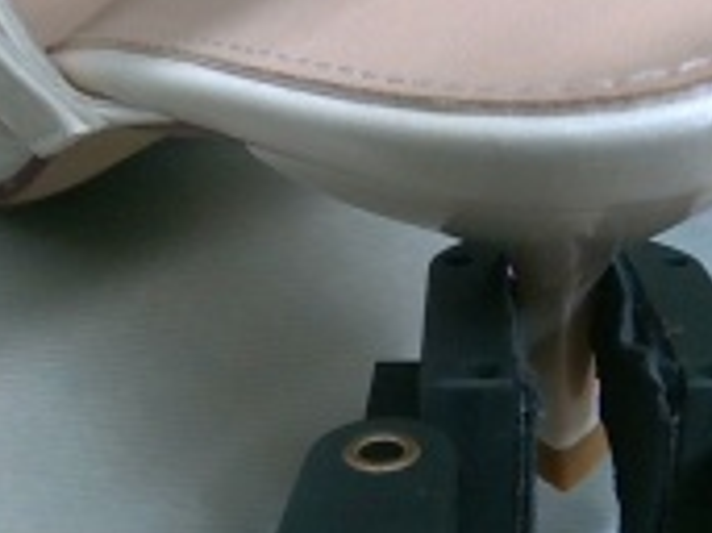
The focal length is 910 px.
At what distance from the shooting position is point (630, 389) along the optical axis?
88 millimetres

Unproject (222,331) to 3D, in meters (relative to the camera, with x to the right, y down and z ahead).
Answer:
(-0.021, 0.011, 0.152)

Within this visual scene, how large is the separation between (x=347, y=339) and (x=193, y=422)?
0.090 ft

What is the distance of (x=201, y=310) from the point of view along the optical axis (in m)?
0.155

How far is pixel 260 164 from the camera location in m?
0.174

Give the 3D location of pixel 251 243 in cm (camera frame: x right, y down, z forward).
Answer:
(-1.7, -0.4, 16.3)

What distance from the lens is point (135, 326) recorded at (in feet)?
0.502

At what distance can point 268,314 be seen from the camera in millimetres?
154

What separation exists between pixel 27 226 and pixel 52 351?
0.026 metres

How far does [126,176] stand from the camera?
17.2 centimetres

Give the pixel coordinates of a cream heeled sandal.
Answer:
(489, 27)

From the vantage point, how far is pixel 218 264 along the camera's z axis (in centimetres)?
16.0

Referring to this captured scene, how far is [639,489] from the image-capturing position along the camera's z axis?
0.279 feet

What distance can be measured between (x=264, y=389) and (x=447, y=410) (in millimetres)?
69

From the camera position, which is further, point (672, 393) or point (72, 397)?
point (72, 397)

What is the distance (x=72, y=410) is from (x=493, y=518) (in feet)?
0.275
